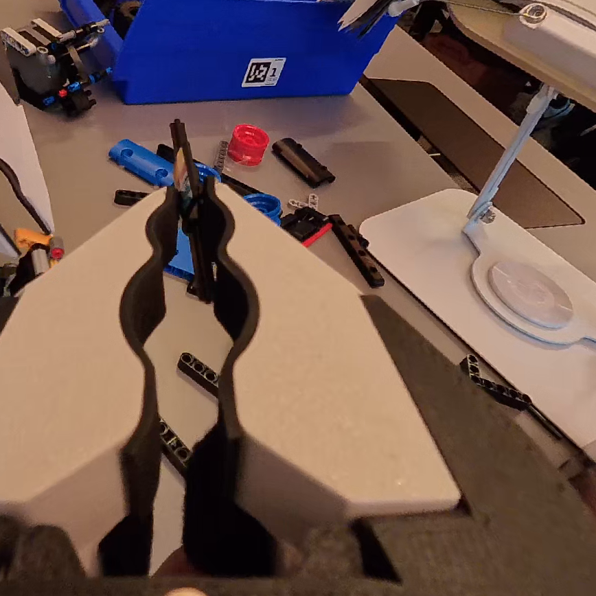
the thin black axle at (192, 211) camera range:
13 centimeters
the thin black axle at (192, 211) ↔ pixel (258, 548) distance:
18 centimeters
viewer distance to pixel (258, 548):
25 centimeters
pixel (502, 86) z distance from camera:
236 centimeters
pixel (213, 341) depth value:
32 centimeters
